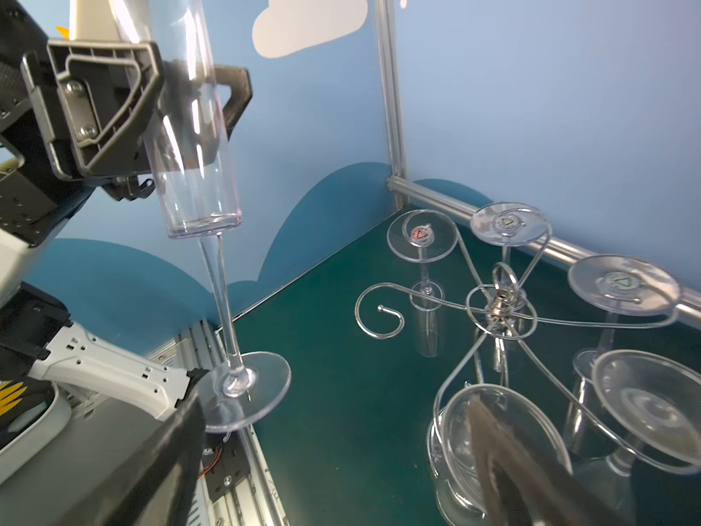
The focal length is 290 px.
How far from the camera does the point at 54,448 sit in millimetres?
618

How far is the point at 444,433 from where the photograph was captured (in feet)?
0.67

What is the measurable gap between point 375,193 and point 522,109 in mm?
476

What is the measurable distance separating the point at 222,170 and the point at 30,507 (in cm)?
81.0

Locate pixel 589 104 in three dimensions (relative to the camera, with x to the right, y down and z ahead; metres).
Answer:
(0.405, -0.255, 0.516)

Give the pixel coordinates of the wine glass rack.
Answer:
[500, 305]

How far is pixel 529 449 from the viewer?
0.07 meters

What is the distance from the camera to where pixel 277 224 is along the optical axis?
82.1cm

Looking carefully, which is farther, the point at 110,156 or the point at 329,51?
the point at 329,51

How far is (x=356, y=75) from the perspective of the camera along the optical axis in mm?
768

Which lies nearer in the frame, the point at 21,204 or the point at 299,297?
the point at 21,204

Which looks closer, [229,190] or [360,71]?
[229,190]

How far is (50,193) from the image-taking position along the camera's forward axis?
0.21 meters

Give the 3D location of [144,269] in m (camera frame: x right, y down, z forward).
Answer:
(-0.489, 0.012, 0.667)

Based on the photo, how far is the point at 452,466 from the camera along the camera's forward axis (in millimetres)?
193

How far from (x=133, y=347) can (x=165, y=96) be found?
2.650ft

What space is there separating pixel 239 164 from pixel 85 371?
48.6cm

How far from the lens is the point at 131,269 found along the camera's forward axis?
649 mm
